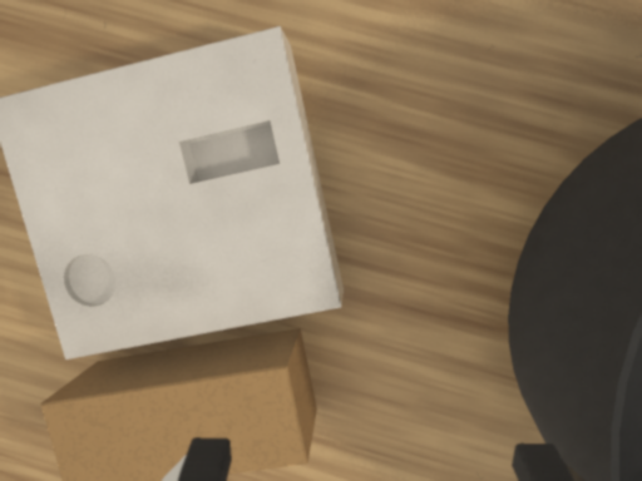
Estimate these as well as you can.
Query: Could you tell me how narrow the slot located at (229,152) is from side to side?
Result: ~17 millimetres
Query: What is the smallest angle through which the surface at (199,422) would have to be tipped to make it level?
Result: ~0°
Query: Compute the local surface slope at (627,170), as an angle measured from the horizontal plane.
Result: ~89°
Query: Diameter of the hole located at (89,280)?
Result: ~23 millimetres
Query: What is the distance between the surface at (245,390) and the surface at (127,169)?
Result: ~100 millimetres
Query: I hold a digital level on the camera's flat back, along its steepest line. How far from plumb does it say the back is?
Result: ~81°
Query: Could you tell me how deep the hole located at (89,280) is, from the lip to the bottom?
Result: ~4 millimetres
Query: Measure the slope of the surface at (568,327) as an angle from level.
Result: ~89°
